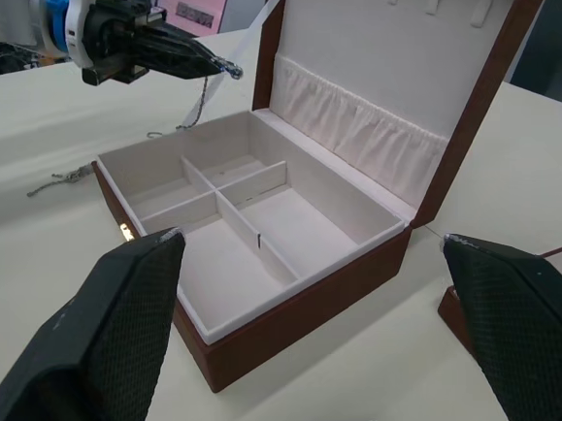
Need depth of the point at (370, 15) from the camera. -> 11.6in.
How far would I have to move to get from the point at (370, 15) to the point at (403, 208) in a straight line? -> 6.1in.
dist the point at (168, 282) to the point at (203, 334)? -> 5.0in.
